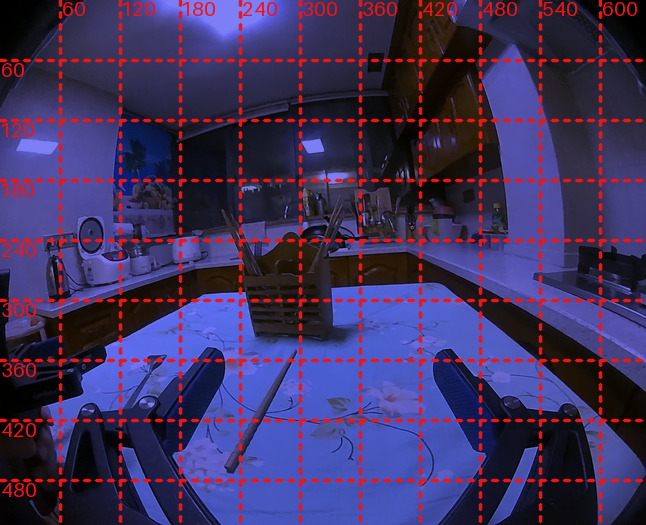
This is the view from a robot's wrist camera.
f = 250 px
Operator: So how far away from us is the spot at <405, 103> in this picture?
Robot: approximately 1.34 m
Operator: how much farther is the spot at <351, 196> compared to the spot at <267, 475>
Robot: approximately 1.89 m
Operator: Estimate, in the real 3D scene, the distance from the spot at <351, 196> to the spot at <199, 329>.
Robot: approximately 1.81 m
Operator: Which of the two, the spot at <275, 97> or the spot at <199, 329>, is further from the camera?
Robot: the spot at <275, 97>
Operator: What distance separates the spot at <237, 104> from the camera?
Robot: approximately 1.85 m
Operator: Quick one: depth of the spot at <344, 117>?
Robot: approximately 1.94 m
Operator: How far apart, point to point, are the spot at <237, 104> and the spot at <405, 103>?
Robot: approximately 1.56 m
